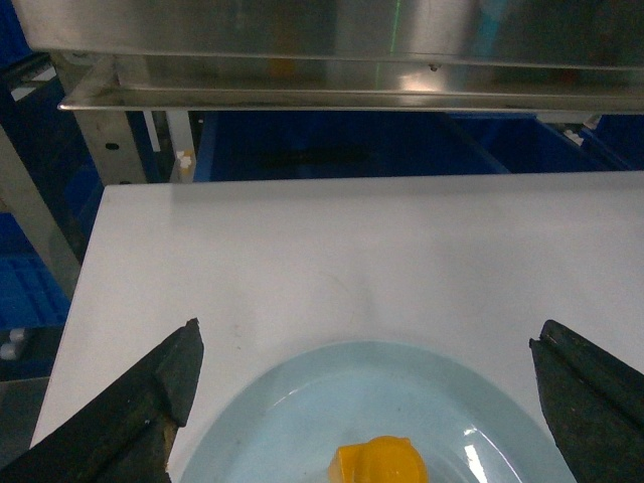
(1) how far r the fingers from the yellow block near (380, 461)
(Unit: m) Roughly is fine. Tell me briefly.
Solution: approx 0.07m
